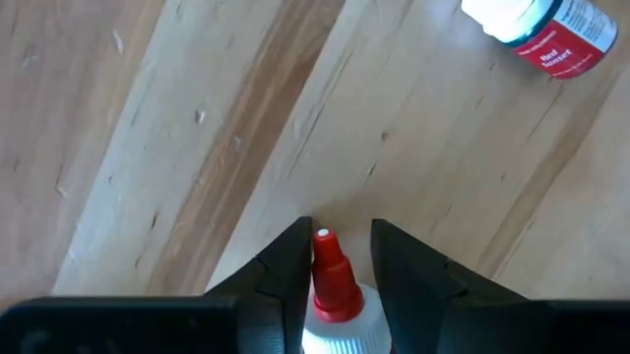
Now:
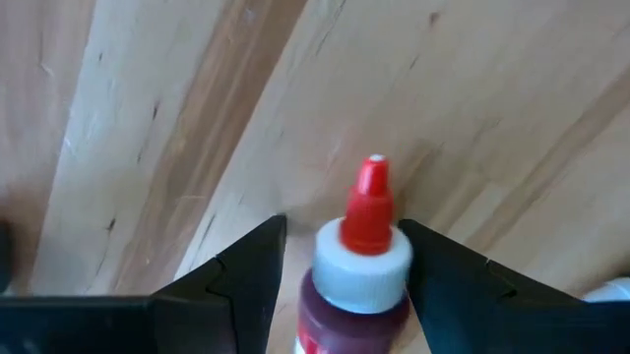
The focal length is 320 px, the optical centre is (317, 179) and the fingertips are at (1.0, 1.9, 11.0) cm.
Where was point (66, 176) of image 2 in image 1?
[65, 286]
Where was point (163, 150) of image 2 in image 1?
[160, 255]
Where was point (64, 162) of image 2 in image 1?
[65, 273]
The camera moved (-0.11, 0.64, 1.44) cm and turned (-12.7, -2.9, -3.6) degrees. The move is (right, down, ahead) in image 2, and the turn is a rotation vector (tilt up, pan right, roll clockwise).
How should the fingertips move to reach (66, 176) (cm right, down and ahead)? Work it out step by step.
Same point in image 1: (65, 286)
Lens distortion: small
Without the rotation = (65, 286) rotated by (12.7, 2.9, 3.6) degrees = (96, 195)
Shift in x = 96 - 66 = 30 px
Pixels from centre = 96 - 317 = -221 px
Depth = (focal length × move right - pixels from centre × move ahead) / shift = (320 × (-0.11) - (-221) × 1.44) / 30 = (-35.2 - (-318.24)) / 30 = 283.04 / 30 = 9.4 cm
Right of the camera = (x - centre x) × depth / focal length = (66 - 317) × 9.4 / 320 = -7.4 cm
Down from the camera = (y - centre y) × depth / focal length = (176 - 179) × 9.4 / 320 = -0.1 cm
Offset = (right, down, depth) - fingertips = (-7.4, -0.1, 9.4) - (1.0, 1.9, 11.0) = (-8.4, -2.0, -1.6) cm
Between the fingers? no
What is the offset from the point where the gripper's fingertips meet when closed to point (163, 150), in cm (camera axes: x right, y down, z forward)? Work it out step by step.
Same point in image 1: (160, 255)
Lens distortion: small
Without the rotation = (160, 255) rotated by (12.7, 2.9, 3.6) degrees = (181, 173)
Shift in y = 173 - 150 = 23 px
Pixels from centre = 173 - 179 = -6 px
Depth = (focal length × move down - pixels from centre × move ahead) / shift = (320 × 0.64 - (-6) × 1.44) / 23 = (204.8 - (-8.64)) / 23 = 213.44 / 23 = 9.3 cm
Right of the camera = (x - centre x) × depth / focal length = (163 - 317) × 9.3 / 320 = -4.5 cm
Down from the camera = (y - centre y) × depth / focal length = (150 - 179) × 9.3 / 320 = -0.8 cm
Offset = (right, down, depth) - fingertips = (-4.5, -0.8, 9.3) - (1.0, 1.9, 11.0) = (-5.5, -2.7, -1.7) cm
Between the fingers? no
